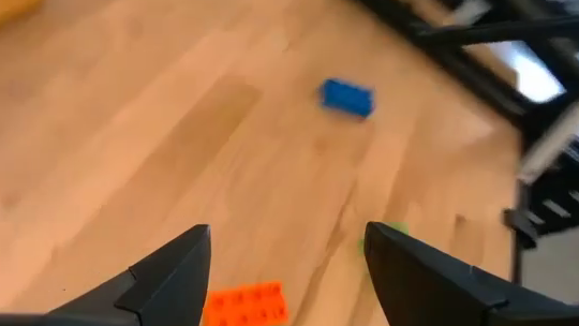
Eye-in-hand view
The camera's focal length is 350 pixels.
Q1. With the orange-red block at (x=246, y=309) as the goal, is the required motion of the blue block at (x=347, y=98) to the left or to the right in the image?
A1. left

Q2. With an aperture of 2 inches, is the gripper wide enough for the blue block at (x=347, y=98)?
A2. yes

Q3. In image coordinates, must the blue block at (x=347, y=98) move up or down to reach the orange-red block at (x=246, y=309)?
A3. down

